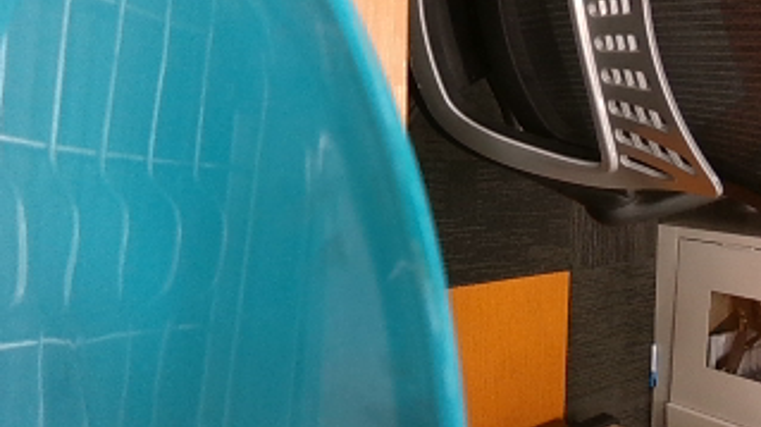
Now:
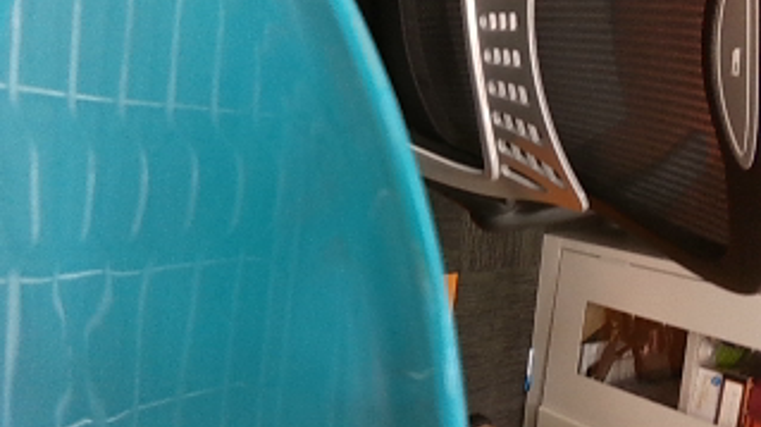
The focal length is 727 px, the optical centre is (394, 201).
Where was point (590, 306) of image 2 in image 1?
[714, 296]
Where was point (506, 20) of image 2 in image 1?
[618, 4]
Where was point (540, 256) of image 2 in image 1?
[656, 247]
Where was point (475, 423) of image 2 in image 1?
[604, 423]
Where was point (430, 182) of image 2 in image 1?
[540, 178]
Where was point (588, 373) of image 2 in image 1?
[717, 366]
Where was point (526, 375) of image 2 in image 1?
[650, 371]
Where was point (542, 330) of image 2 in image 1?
[665, 324]
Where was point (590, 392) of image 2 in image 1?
[722, 385]
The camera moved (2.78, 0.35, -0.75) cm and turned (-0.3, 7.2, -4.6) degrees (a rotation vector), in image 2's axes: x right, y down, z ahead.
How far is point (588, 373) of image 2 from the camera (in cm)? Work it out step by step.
Match in image 1: (717, 366)
Lens distortion: small
Corrected for the turn = (717, 366) rotated by (0.3, -7.2, 4.6) degrees = (599, 375)
Shift in x = 599 − 588 = 11 px
Pixels from centre = 599 − 394 = 205 px
Depth = (focal length × move right − pixels from centre × move ahead) / shift = (727 × 2.78 − 205 × (-0.75)) / 11 = (2021.06 − (-153.75)) / 11 = 2174.81 / 11 = 197.7 cm
